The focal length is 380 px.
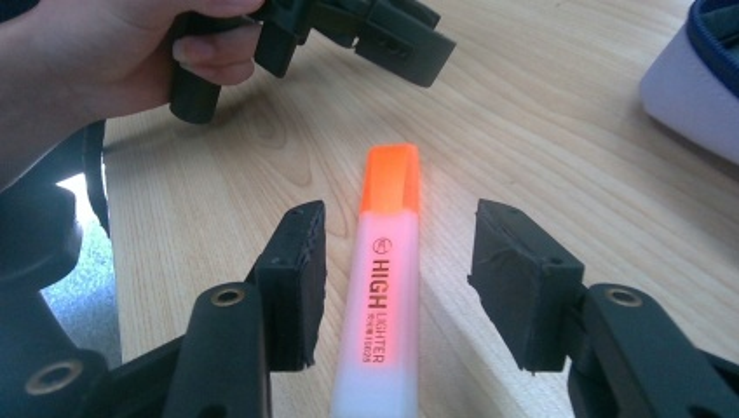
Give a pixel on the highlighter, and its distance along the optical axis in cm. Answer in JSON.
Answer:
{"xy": [380, 288], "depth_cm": 12.9}

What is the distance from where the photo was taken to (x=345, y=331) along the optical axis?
0.403ft

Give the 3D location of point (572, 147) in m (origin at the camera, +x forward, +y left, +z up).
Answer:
(0.172, -0.093, 0.028)

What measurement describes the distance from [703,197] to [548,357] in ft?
0.394

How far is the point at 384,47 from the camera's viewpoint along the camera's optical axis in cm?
16.3

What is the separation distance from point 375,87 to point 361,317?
0.153 m

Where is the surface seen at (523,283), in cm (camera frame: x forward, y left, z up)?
(7.5, -3.1, -1.5)

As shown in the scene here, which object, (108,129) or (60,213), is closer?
(60,213)

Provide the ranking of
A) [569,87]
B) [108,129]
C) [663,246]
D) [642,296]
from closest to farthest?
1. [642,296]
2. [663,246]
3. [569,87]
4. [108,129]

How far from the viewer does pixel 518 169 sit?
169 mm

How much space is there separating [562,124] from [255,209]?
154mm

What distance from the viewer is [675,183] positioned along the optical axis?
0.149 metres

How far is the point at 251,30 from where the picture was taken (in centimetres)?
18.2

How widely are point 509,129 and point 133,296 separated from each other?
19.0 centimetres

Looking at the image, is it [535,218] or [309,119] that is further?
[309,119]

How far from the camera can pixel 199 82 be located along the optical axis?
0.660 feet

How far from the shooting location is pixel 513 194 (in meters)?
0.161

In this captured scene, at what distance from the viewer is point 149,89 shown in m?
0.200
